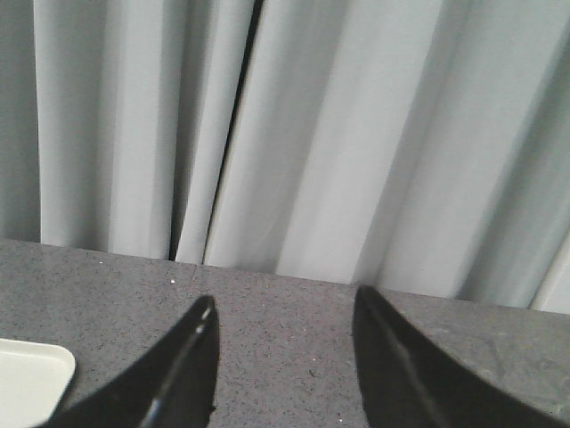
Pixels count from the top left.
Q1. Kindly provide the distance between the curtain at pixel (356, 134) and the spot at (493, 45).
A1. It comes to 0.205 meters.

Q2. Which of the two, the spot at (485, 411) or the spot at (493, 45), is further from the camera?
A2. The spot at (493, 45) sits farther back.

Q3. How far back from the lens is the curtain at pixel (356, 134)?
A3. I'd estimate 0.608 meters.

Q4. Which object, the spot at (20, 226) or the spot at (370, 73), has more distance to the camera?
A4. The spot at (20, 226).

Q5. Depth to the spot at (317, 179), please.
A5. The spot at (317, 179) sits about 0.652 meters away.

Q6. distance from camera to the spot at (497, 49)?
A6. Roughly 0.573 meters.

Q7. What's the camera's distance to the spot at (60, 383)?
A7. The depth is 0.438 meters.

